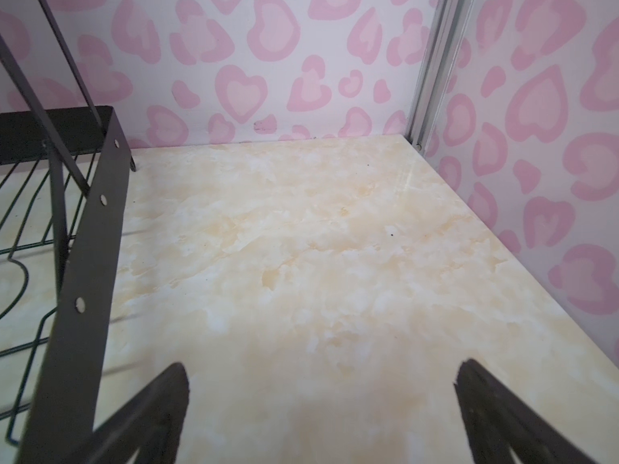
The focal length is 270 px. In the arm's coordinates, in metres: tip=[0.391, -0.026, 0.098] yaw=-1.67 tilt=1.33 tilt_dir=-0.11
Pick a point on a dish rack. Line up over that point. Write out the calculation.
Dish rack: pixel (89, 239)
Going straight down, the gripper lands at: (311, 447)
Gap right in the image ≈ -0.144 m
Gap up in the image ≈ 0.087 m
Image right, in the arm's axes = (cos(yaw), sin(yaw)) = (cos(-1.67), sin(-1.67)) = (-0.099, -0.995)
Image up, in the arm's axes = (-sin(yaw), cos(yaw)) = (0.995, -0.099)
Move = gap right × image right + gap up × image up = -0.144 × (-0.099, -0.995) + 0.087 × (0.995, -0.099) = (0.101, 0.135) m
New position = tip + move = (0.391, -0.026) + (0.101, 0.135) = (0.492, 0.109) m
Length of the move = √(0.101² + 0.135²) = 0.169 m
Lined up before the move (within 0.02 m)? 0.169 ≥ 0.02, so no
